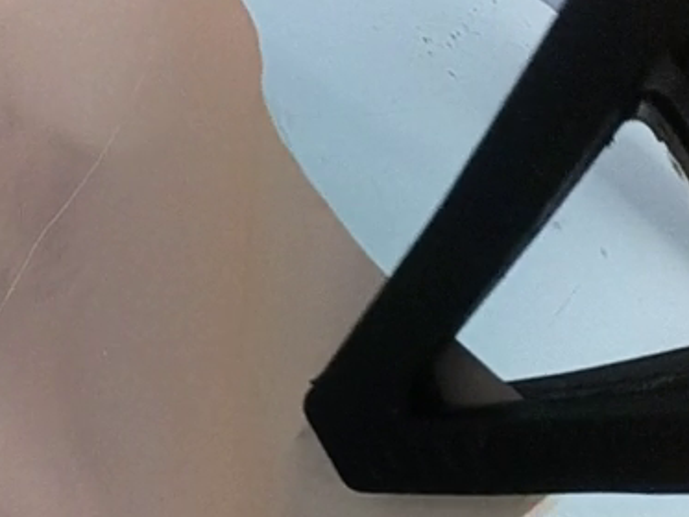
- Estimate the distance between the camera and the surface at (686, 215).
- 16.0 inches
- Let me know the depth of the paper at pixel (23, 300).
- 9.3 inches
- So how far away from us is the surface at (255, 181) in this picture?
- 11.9 inches
- What's the depth of the surface at (370, 150) in this frame?
- 13.2 inches
- Which sits closer to the camera, the surface at (161, 272) or the surface at (388, 85), in this frame?
- The surface at (161, 272)
- Does the camera see the surface at (139, 250) from a shorter distance than the surface at (523, 287)?
- Yep
